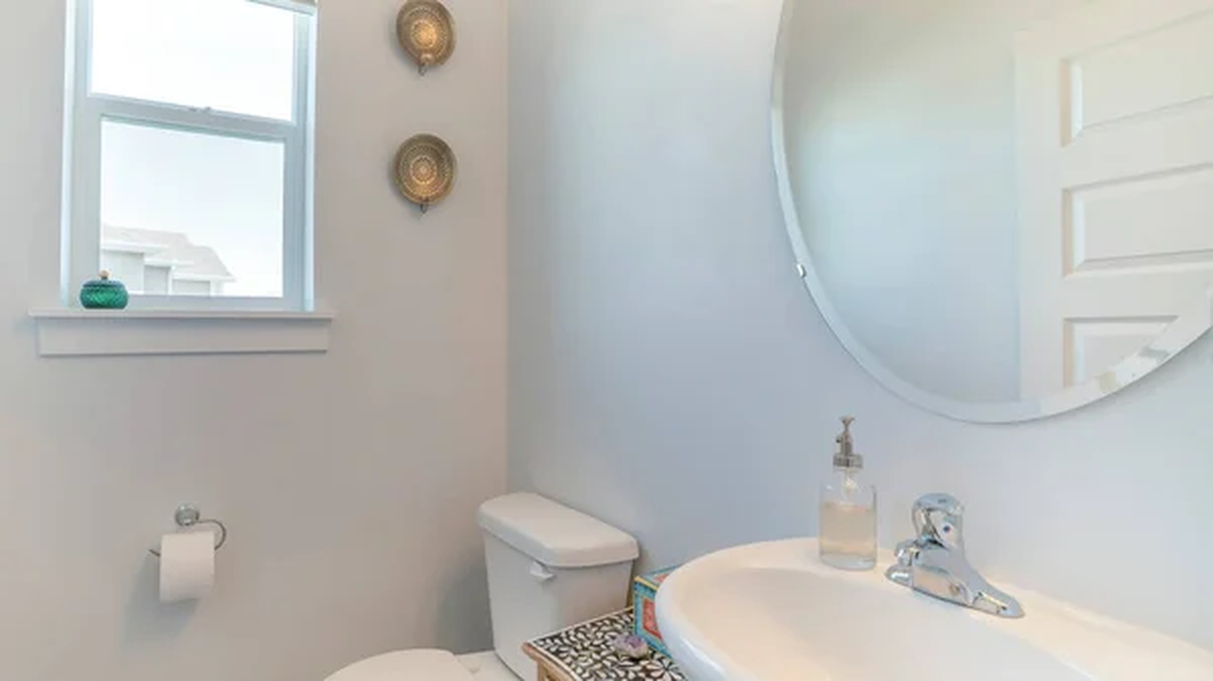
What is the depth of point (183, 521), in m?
1.623
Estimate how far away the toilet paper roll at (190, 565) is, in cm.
153.3
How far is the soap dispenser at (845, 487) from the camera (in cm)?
87.8
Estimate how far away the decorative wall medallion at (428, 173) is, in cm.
190.7
